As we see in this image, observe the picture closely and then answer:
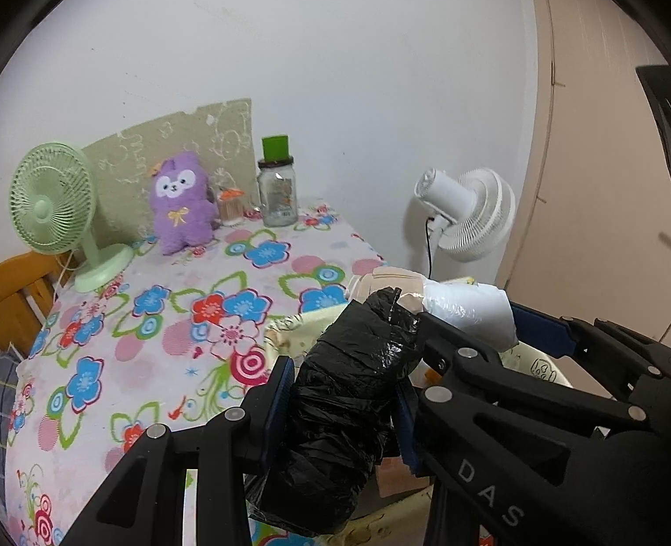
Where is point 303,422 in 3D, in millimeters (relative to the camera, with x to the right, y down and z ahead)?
(-11, 52, 84)

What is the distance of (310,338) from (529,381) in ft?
0.540

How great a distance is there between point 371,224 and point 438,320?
730 mm

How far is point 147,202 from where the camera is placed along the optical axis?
0.528 meters

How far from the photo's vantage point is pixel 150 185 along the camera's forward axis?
0.469 m

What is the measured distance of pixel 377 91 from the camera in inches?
23.31

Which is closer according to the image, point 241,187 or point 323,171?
point 241,187

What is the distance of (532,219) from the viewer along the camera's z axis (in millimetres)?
915

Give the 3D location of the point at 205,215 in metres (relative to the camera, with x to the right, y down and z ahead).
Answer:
(-0.264, -0.122, 0.498)

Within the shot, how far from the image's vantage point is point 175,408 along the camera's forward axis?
0.727 feet

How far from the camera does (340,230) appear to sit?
0.537 m

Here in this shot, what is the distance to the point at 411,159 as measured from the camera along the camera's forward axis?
0.740 metres

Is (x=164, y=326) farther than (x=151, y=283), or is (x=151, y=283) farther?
(x=151, y=283)

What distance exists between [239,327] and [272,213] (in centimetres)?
28.8

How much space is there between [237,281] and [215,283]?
0.037m

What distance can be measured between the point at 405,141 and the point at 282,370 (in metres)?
0.768

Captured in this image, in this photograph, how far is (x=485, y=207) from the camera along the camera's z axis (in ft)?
2.007

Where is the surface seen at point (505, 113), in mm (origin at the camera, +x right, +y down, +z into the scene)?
(631, -614, 737)

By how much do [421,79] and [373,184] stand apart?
36.3 centimetres

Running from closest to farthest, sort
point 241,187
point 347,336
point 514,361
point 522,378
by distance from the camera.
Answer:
point 522,378
point 347,336
point 514,361
point 241,187

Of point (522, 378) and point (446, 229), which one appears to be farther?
point (446, 229)

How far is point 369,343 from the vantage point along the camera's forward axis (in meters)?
0.098

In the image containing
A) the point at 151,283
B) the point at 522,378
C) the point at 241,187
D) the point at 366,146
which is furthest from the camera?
the point at 366,146
